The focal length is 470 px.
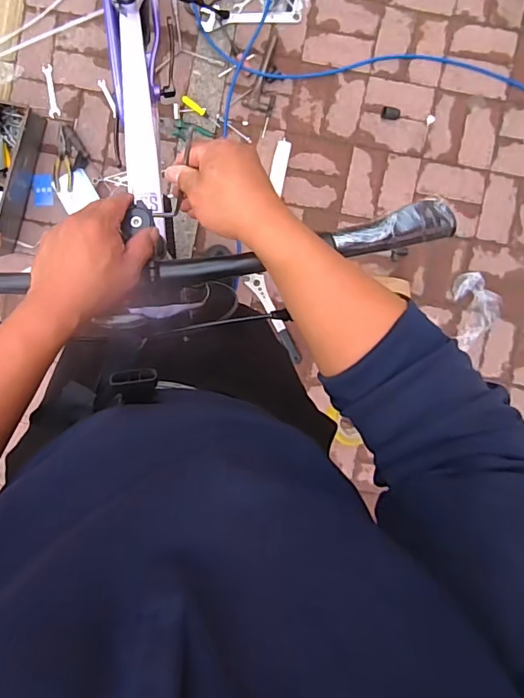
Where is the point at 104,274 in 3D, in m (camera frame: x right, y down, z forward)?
(-0.143, -0.070, 0.405)

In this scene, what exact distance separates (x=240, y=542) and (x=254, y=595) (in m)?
0.034

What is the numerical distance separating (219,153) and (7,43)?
1151 millimetres

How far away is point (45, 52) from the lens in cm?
108.5

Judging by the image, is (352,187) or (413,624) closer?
(413,624)

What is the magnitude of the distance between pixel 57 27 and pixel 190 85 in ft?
1.348

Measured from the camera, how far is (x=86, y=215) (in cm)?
40.4

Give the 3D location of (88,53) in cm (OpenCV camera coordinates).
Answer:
(-48.3, -83.0, 110.3)

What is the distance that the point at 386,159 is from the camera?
4.323 ft

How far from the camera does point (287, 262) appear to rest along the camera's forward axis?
39.4 cm

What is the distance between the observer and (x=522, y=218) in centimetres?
142.7

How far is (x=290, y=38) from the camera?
1.175 m

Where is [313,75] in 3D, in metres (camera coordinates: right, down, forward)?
(0.147, -0.776, 1.212)

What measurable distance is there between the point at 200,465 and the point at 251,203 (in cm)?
20.8

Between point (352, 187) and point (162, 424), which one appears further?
point (352, 187)

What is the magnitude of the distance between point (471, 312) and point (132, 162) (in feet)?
3.722

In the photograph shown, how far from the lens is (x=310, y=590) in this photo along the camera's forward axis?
0.920 ft

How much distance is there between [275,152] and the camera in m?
1.263

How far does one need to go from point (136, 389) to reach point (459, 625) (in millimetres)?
251

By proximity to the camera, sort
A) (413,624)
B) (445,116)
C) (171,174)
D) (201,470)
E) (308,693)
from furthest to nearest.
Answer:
1. (445,116)
2. (171,174)
3. (201,470)
4. (413,624)
5. (308,693)

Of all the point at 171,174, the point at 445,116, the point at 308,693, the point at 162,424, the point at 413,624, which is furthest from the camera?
the point at 445,116

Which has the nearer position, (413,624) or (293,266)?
(413,624)

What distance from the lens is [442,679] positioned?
0.799 ft
